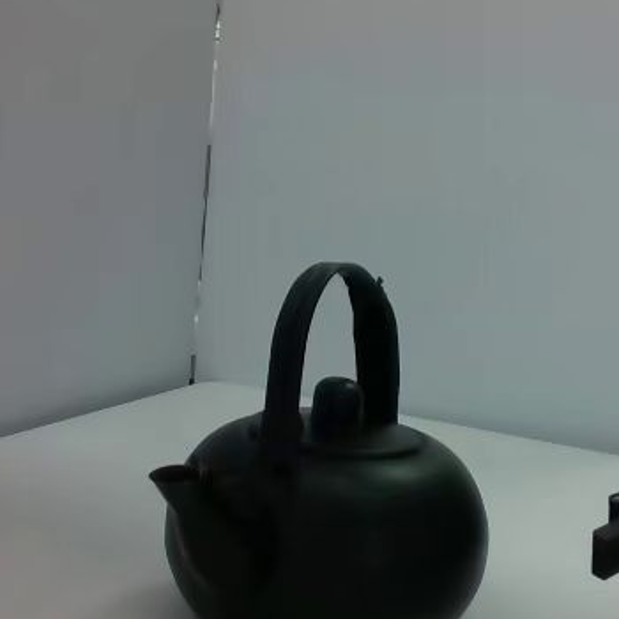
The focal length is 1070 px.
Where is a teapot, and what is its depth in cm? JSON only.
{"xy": [328, 524], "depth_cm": 39.2}
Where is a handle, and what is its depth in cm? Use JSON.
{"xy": [374, 320], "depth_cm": 45.9}
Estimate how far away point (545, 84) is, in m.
0.799
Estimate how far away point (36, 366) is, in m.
0.741
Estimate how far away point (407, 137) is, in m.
0.846
